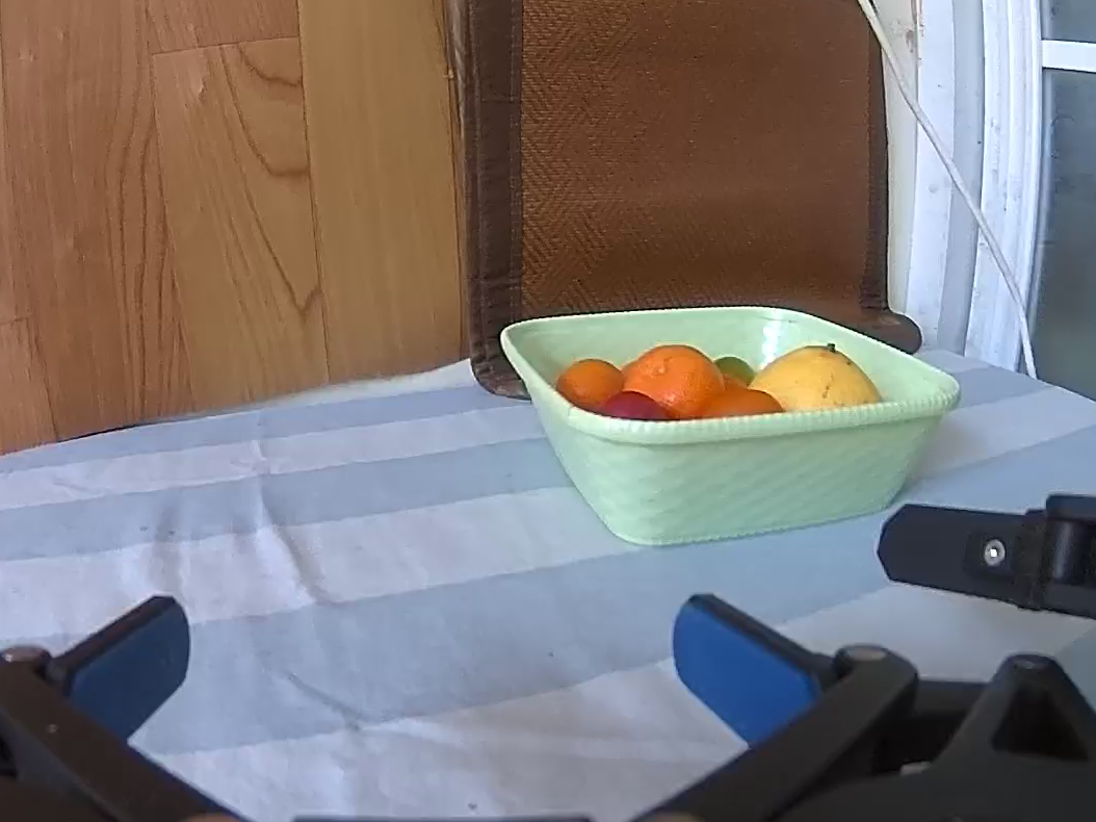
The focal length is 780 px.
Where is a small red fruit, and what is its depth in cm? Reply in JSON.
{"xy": [636, 408], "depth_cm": 26.1}
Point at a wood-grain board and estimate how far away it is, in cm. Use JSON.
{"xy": [7, 73], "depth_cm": 36.5}
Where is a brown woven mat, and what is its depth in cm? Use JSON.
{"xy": [673, 125], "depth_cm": 47.8}
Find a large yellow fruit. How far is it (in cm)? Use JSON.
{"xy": [818, 380], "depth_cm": 26.9}
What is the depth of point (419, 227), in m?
0.469
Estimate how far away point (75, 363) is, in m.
0.431
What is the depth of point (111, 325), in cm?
43.4
